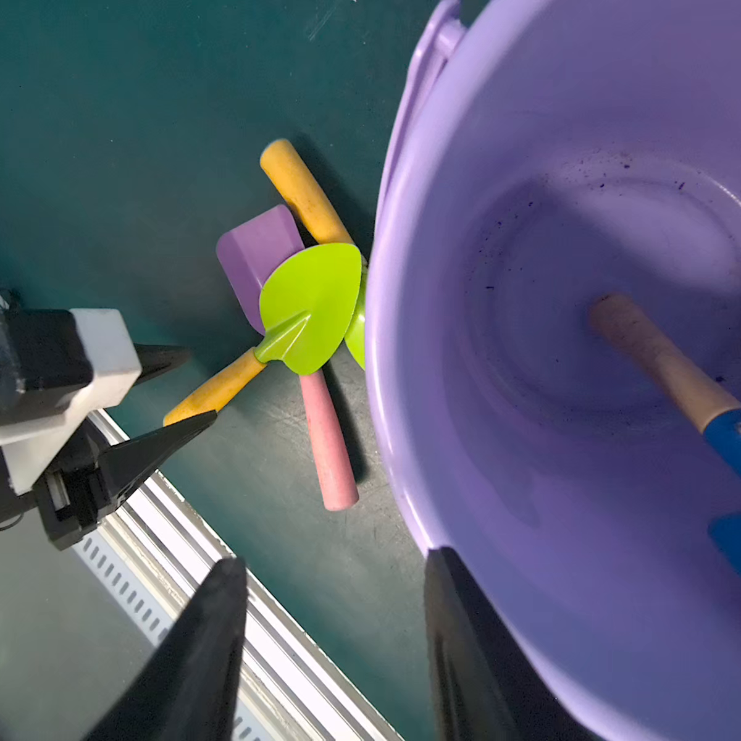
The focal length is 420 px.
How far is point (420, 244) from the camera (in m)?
0.111
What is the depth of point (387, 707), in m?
0.328
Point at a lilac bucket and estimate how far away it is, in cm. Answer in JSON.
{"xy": [663, 150], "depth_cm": 21.8}
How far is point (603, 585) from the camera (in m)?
0.141
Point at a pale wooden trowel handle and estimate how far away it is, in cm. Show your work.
Pixel: (618, 317)
Opposite edges: (596, 301), (718, 415)
Size in pixels = sqrt((718 - 596)^2 + (415 - 301)^2) = 167 px
Actual size ≈ 8.0 cm
Distance = focal length * actual size / size in pixels = 420 * 8.0 / 167 = 20.1 cm
